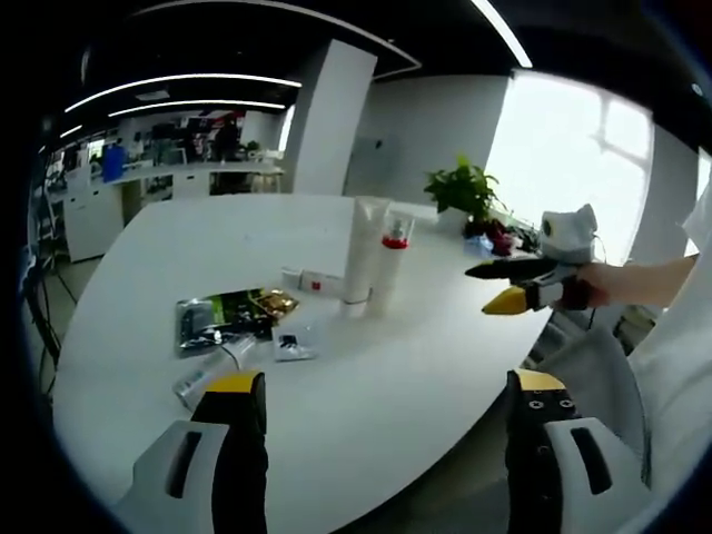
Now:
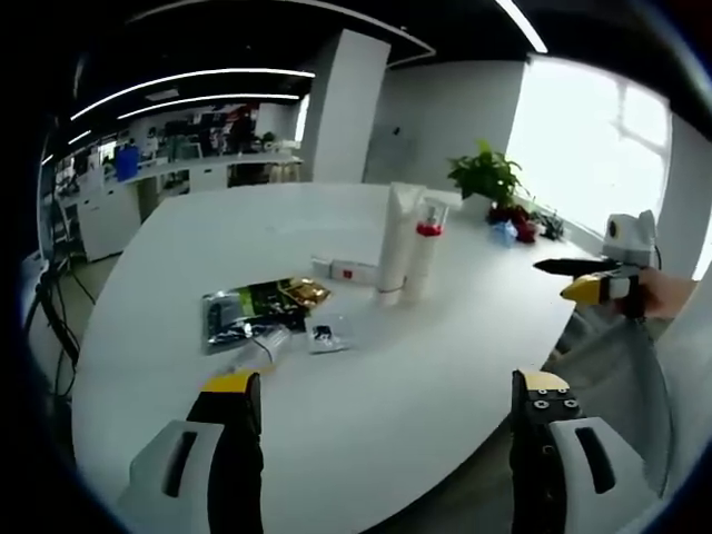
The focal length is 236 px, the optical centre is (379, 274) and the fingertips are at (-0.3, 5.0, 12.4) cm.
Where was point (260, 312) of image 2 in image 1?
[230, 320]
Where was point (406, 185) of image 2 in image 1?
[374, 197]
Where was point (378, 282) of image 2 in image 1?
[344, 293]
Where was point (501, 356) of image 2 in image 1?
[466, 368]
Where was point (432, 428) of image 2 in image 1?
[395, 435]
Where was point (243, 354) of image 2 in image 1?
[211, 359]
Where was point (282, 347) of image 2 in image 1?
[248, 354]
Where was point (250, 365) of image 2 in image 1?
[217, 371]
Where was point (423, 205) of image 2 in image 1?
[389, 218]
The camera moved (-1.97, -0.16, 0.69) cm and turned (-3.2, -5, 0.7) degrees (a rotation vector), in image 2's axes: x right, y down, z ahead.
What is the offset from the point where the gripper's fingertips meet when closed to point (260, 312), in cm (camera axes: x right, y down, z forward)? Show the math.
In image 1: (230, 320)
Lens distortion: too large to triangulate
Depth: about 29.5 cm
Right of the camera: about -16.5 cm
Down from the camera: about 5.3 cm
From the fingertips = (right, down, depth) - fingertips = (-16.5, 5.3, 29.5) - (-0.3, 5.0, 12.4) = (-16.2, 0.3, 17.1) cm
Between the fingers? no
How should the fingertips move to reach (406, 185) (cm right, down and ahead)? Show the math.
In image 1: (374, 197)
Lens distortion: too large to triangulate
Depth: about 27.6 cm
Right of the camera: about 3.4 cm
Down from the camera: about -11.0 cm
From the fingertips = (right, down, depth) - fingertips = (3.4, -11.0, 27.6) - (-0.3, 5.0, 12.4) = (3.7, -16.0, 15.2) cm
Between the fingers? no
